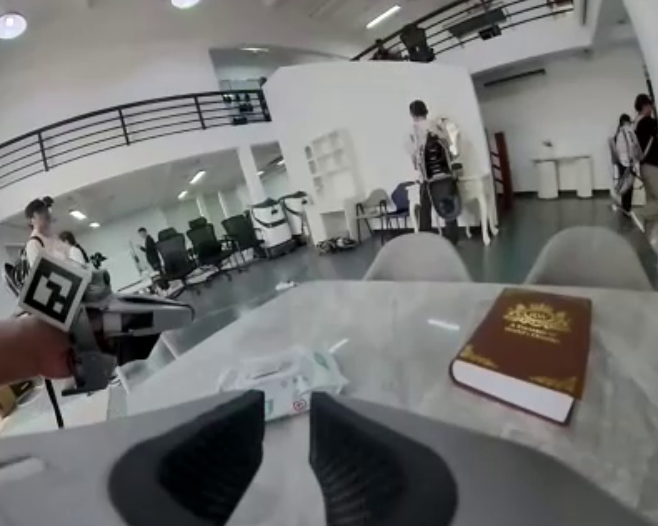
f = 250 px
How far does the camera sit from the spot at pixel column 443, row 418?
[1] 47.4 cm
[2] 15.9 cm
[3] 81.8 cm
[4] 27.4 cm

[4]

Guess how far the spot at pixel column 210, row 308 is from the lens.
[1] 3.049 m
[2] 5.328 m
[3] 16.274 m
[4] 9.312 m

[1]

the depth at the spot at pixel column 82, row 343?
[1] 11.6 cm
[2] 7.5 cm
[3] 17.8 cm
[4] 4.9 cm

[3]

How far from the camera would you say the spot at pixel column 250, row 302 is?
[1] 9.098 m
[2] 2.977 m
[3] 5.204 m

[2]

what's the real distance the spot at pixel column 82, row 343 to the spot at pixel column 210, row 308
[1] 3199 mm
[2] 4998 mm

[1]

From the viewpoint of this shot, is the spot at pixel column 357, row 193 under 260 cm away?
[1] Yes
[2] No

[2]

